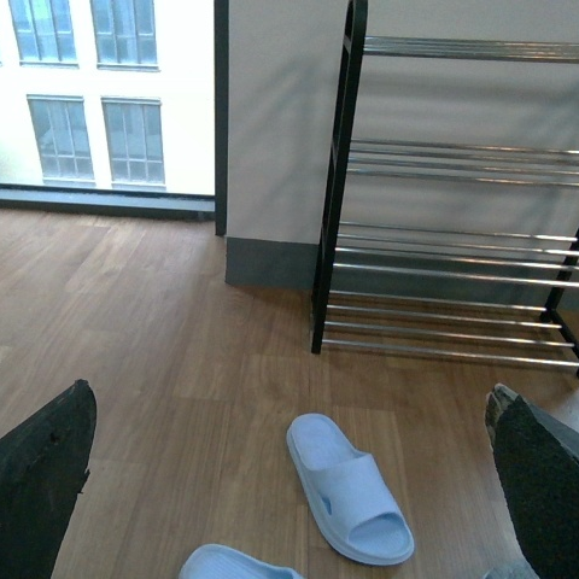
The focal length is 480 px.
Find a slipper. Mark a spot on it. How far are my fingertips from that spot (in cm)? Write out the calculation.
Where the fingertips would meet: pixel (285, 396), depth ≈ 10.2 cm
Slipper: pixel (345, 487), depth ≈ 60.3 cm
Ahead = object depth − fingertip depth = 60.3 − 10.2 = 50.1 cm
Right of the fingertips ≈ 12.1 cm
Down from the fingertips ≈ 22.1 cm
Distance = √(ahead² + right² + down²) = √(50.1² + 12.1² + 22.1²) = 56.1 cm
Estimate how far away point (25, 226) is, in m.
1.365
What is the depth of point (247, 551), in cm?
57.9
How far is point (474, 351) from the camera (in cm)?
89.1
